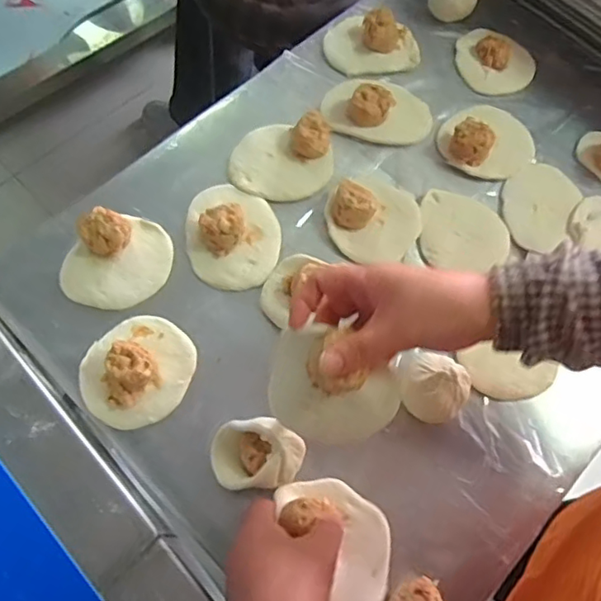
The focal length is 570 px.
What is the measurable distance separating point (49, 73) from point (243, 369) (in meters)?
1.282

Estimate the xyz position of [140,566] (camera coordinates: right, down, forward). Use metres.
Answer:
(-0.111, 0.184, 0.394)

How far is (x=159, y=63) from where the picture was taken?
150.1 cm

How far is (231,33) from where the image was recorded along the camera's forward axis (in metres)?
0.871

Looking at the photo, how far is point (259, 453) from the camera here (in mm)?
428

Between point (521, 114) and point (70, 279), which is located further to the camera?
point (521, 114)

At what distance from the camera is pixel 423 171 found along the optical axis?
22.84 inches

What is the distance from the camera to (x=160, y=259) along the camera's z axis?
0.515m

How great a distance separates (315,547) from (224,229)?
273 mm

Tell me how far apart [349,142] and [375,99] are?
0.158 feet

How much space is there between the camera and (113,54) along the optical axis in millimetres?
1470

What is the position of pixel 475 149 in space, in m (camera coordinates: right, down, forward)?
(0.172, -0.148, 0.560)

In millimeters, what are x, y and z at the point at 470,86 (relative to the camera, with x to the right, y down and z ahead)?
(187, -235, 623)

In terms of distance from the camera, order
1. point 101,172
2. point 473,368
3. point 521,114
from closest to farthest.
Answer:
point 473,368 < point 521,114 < point 101,172

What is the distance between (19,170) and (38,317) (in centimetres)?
117.9

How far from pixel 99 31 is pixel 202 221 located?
138.3 centimetres

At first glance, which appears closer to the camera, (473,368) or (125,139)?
(473,368)

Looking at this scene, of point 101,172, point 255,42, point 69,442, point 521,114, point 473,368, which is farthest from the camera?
point 101,172

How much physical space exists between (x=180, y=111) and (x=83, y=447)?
44.10 inches

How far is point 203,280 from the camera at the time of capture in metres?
0.516

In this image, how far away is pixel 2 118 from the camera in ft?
4.751

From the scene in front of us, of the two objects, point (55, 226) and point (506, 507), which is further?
point (55, 226)

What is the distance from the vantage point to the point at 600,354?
1.101 feet
